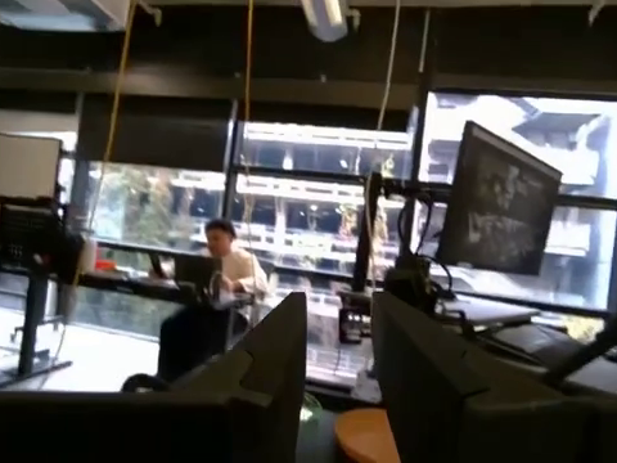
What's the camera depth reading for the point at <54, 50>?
3.92 m
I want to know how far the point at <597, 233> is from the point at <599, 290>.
0.43 m
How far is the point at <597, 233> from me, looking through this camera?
3.22 m
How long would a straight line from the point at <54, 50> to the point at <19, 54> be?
0.38 m
